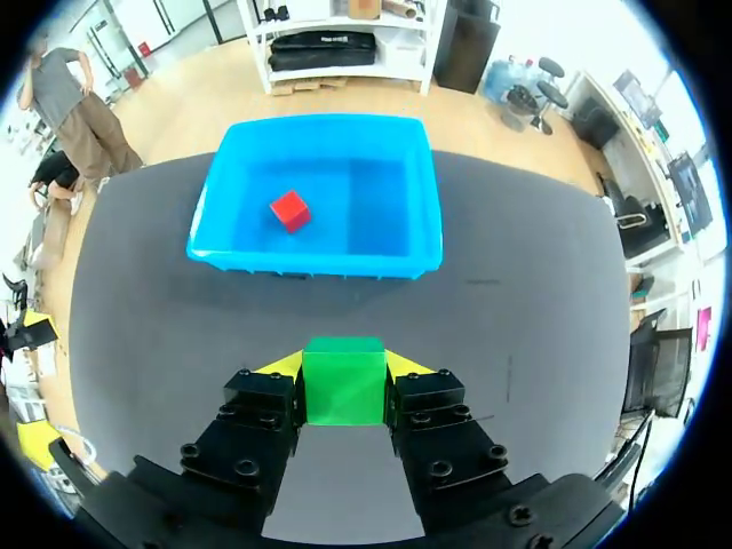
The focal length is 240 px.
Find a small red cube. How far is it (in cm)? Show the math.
Location: (288, 208)
Opposite edges: (280, 220), (304, 201)
Size in the image = √((304 − 280)² + (220 − 201)²) = 31 px
Physical size ≈ 3.1 cm
Distance from the camera = focal length × physical size ÷ size in the image = 240 × 3.1 ÷ 31 = 24.0 cm
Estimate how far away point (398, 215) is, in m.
0.268
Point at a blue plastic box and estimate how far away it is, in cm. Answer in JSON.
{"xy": [315, 257], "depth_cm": 18.3}
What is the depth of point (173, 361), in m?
0.221
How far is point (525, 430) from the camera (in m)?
0.195
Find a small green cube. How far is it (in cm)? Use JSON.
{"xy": [344, 383], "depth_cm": 9.2}
